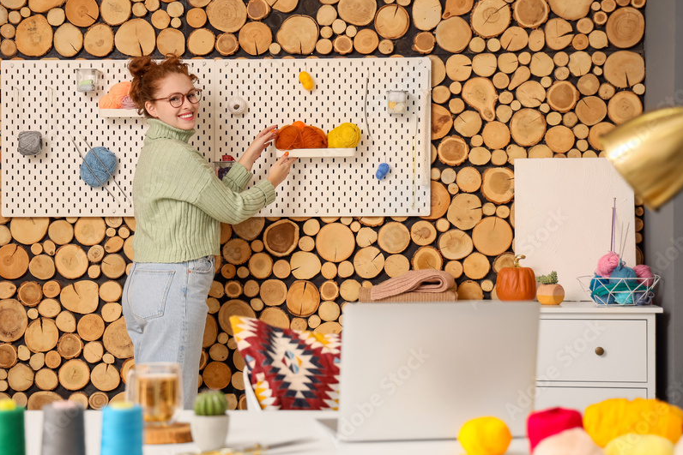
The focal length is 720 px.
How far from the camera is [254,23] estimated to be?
3.19m

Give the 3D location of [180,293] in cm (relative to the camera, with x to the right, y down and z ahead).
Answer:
(-60, 25, 267)

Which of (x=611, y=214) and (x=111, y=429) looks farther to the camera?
(x=611, y=214)

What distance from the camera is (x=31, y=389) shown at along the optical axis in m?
3.12

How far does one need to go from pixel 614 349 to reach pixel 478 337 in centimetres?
172

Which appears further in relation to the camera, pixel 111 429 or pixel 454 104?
pixel 454 104

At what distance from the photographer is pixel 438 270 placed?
308 cm

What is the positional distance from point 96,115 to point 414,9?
1475 millimetres

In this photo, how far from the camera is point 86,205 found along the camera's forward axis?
3128 millimetres

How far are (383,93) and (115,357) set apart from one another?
1.65 meters

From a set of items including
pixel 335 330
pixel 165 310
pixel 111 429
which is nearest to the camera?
pixel 111 429

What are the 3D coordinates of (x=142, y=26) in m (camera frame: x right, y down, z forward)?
(-0.88, -0.89, 3.17)

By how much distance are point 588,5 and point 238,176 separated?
1693 mm

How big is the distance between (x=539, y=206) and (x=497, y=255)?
0.91 feet

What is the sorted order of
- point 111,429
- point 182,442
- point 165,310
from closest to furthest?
point 111,429
point 182,442
point 165,310

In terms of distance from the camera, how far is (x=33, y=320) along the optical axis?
10.2 feet

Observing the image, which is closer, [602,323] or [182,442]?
[182,442]

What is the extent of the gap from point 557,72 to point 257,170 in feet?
4.50

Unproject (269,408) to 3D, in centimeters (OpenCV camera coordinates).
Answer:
(-18, 45, 176)

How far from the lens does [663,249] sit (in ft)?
9.71

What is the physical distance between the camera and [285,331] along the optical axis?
194cm

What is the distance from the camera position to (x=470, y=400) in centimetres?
127

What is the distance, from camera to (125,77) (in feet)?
10.3
